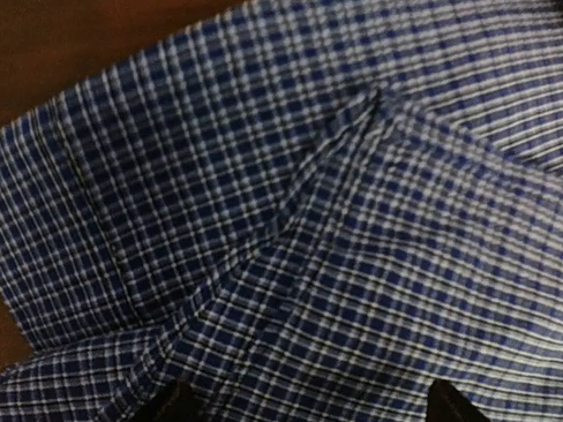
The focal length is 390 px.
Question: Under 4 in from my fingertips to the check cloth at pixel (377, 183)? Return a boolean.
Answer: true

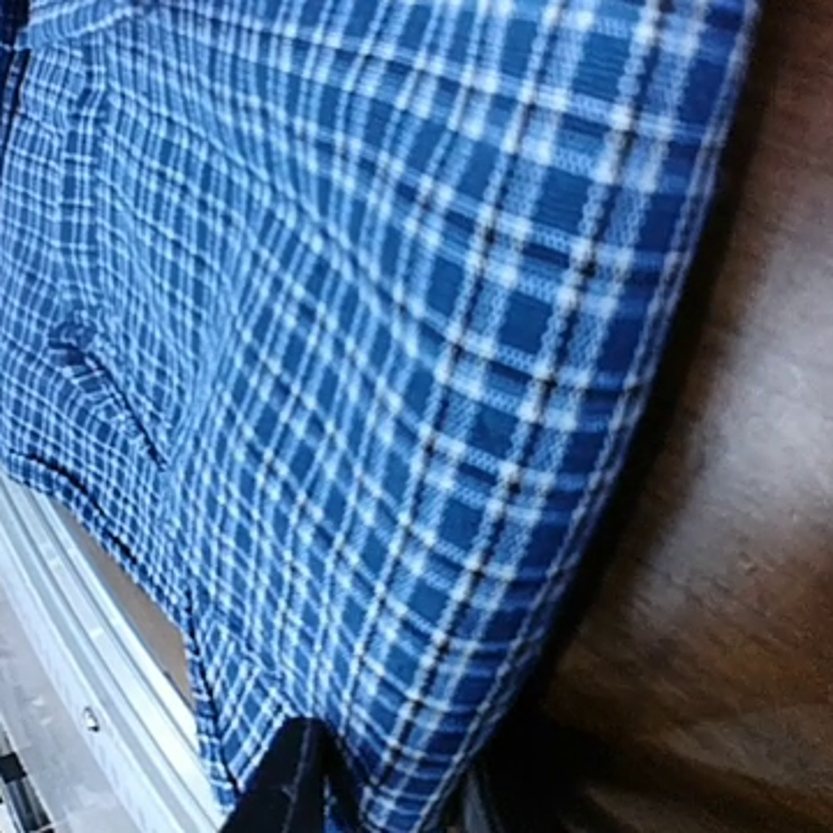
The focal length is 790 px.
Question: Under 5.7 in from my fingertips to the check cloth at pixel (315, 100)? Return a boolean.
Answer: true

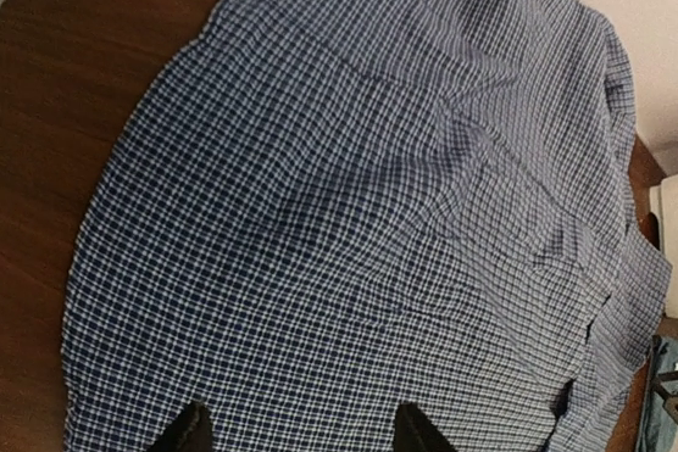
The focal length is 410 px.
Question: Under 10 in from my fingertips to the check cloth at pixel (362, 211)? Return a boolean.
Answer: true

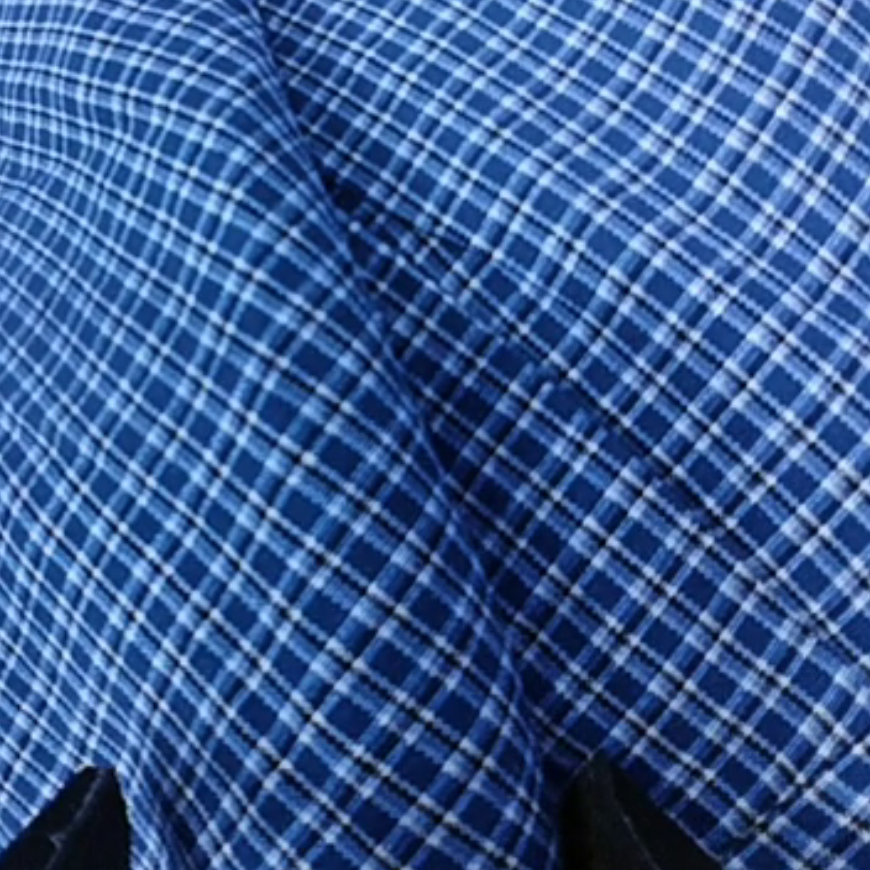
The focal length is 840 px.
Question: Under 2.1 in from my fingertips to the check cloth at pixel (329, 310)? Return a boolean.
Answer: false

